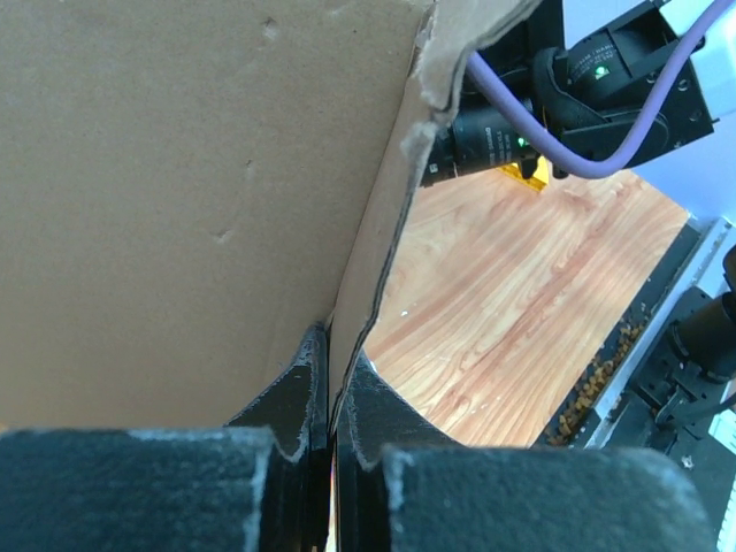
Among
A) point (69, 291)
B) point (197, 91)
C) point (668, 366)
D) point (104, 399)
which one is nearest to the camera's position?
point (197, 91)

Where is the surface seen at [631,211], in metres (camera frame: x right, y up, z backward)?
(0.328, 0.081, -0.639)

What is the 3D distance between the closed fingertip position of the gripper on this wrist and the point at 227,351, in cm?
3.8

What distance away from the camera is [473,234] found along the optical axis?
503 mm

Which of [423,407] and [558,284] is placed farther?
[558,284]

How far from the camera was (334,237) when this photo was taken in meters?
0.128

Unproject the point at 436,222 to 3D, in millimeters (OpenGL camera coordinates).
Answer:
(66, 52, -494)

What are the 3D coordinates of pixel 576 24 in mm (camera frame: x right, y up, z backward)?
(290, 351, -711)

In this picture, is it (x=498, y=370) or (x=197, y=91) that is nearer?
(x=197, y=91)

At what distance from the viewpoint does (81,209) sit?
14.4 centimetres

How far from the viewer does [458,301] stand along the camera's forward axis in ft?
1.439

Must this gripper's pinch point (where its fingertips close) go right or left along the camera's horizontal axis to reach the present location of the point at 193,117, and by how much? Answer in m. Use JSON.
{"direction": "left", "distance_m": 0.032}

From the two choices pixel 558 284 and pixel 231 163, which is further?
pixel 558 284

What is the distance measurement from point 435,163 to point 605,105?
0.096m

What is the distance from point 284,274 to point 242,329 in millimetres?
28

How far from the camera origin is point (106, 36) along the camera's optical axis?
0.112 metres

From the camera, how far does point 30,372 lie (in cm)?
21.3

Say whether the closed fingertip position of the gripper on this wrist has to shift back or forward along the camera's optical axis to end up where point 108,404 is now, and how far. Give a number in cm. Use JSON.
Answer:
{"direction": "forward", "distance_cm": 5.8}

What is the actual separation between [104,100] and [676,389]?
19.43 inches

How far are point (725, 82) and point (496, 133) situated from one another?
11.3 cm

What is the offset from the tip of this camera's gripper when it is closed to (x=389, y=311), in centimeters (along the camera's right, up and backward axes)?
(2.8, -1.0, -25.8)

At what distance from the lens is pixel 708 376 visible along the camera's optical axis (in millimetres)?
471

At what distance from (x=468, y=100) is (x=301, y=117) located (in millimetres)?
207

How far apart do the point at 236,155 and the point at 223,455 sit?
10.3 centimetres

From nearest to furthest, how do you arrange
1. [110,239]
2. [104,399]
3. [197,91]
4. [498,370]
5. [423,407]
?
1. [197,91]
2. [110,239]
3. [104,399]
4. [423,407]
5. [498,370]

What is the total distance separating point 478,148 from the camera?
303mm

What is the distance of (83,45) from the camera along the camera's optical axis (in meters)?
0.115
